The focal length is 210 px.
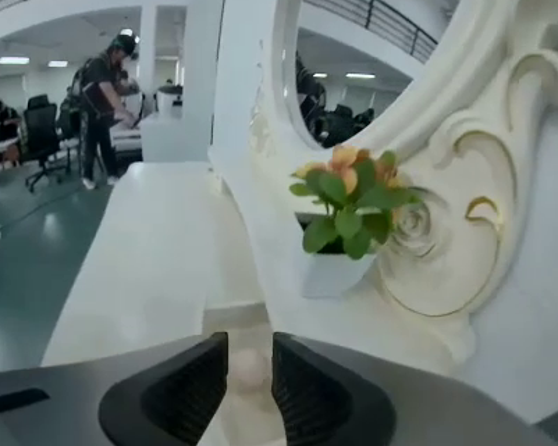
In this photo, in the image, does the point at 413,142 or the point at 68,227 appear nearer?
the point at 413,142

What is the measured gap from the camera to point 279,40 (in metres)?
0.422

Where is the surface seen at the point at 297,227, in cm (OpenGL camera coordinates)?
(1.8, -0.4, -20.5)

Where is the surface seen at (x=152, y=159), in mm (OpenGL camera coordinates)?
(-1066, 556, -1553)

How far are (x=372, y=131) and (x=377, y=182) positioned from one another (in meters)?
0.099

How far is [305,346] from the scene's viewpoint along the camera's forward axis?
0.291ft

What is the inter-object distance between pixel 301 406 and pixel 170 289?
0.279 metres

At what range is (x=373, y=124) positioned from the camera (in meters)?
0.215

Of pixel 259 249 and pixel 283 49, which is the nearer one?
pixel 259 249

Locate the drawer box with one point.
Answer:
[241, 424]

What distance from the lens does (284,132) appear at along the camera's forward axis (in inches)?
17.42

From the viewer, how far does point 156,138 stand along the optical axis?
148.2cm

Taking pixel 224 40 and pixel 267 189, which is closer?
pixel 267 189

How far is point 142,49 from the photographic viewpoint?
2.247 meters

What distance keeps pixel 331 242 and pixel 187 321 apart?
220mm

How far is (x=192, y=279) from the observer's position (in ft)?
1.027

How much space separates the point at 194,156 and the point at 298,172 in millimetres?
1770

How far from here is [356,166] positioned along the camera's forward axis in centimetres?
16.4
